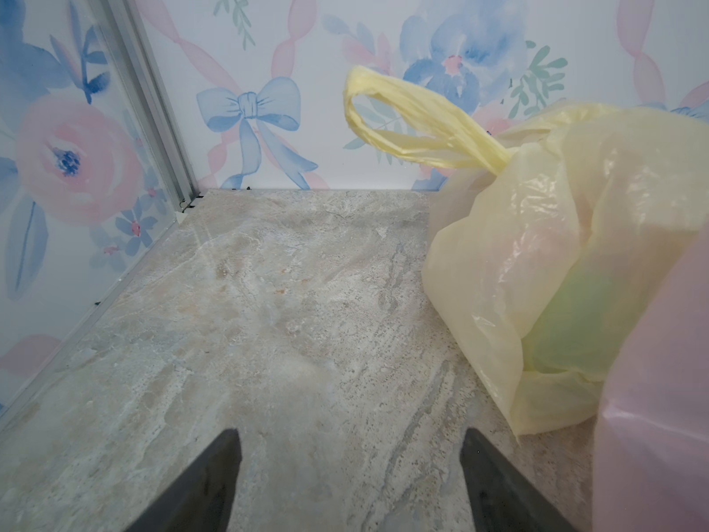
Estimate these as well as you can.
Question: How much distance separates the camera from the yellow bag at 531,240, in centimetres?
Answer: 14.5 cm

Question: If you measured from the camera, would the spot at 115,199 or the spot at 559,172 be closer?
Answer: the spot at 559,172

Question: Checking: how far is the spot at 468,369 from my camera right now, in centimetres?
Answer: 20.8 cm

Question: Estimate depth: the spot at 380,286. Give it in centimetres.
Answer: 27.4 cm

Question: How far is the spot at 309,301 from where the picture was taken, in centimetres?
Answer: 26.1 cm

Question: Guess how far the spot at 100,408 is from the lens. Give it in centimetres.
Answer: 19.5 cm

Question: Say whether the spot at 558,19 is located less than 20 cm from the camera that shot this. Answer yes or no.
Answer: no

